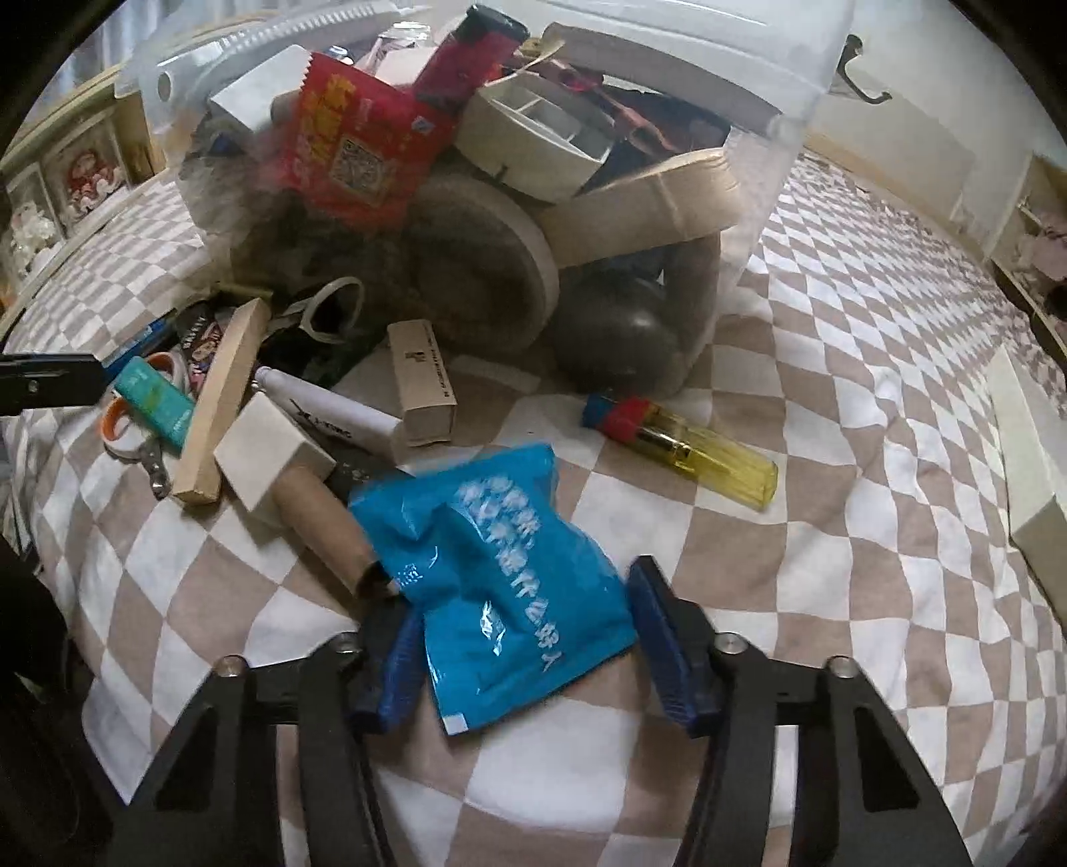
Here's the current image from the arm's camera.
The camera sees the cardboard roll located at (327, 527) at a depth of 11 centimeters.
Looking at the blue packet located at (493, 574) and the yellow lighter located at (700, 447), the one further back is the yellow lighter.
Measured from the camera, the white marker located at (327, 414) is 14 centimeters away.
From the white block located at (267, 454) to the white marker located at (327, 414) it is 3 centimeters.
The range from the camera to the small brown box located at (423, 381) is 15 centimeters.
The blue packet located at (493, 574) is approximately 5 centimeters in width.
